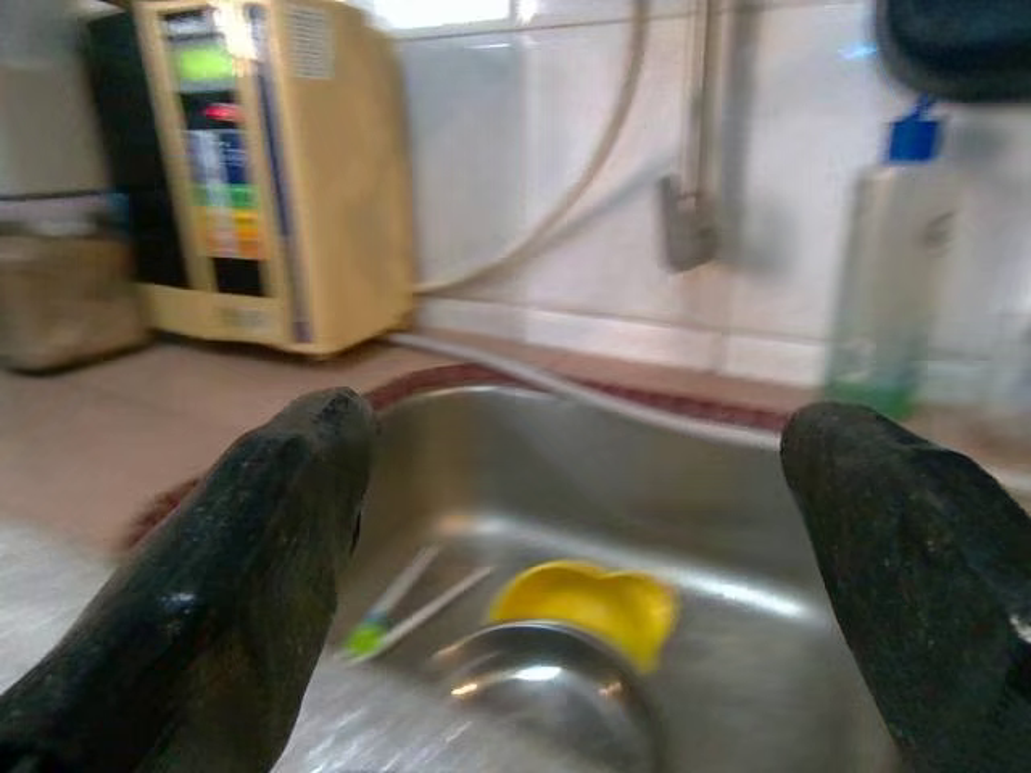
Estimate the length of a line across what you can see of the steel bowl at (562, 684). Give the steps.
Real size: about 13.0 cm
Edges: (462, 639), (659, 729)
Apparent size = sqrt((659 - 462)^2 + (729 - 639)^2) = 217 px
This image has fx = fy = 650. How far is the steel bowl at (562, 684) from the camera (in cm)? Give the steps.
Depth = focal length * real size / apparent size = 650 * 13.0 / 217 = 38.9 cm
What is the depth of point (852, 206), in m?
0.429
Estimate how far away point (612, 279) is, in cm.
56.7
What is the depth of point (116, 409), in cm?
48.8
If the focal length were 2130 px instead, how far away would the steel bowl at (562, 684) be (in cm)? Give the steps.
Depth = focal length * real size / apparent size = 2130 * 13.0 / 217 = 127.6 cm
